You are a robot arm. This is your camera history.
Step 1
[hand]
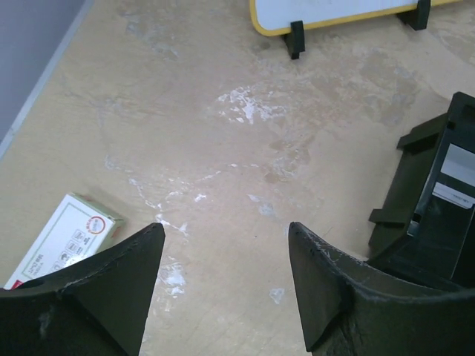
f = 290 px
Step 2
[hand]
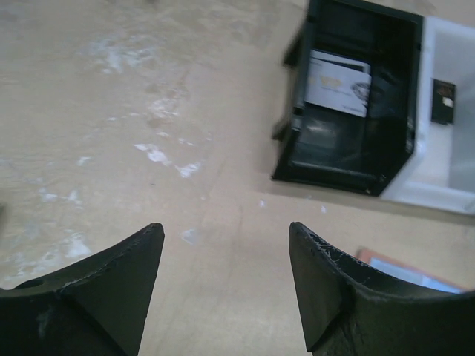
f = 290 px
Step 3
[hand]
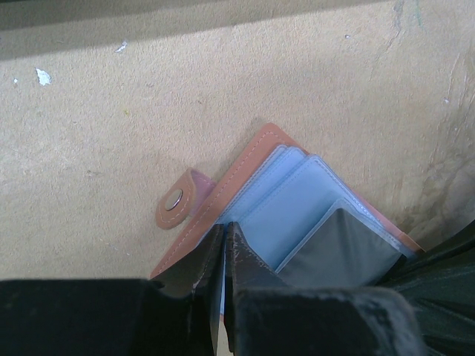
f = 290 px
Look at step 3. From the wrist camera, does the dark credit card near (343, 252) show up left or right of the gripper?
Right
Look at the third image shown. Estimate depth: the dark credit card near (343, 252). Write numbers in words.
Six inches
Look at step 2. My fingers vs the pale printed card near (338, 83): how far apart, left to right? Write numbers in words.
Five inches right
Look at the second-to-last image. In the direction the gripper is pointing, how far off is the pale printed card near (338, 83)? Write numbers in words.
Nine inches
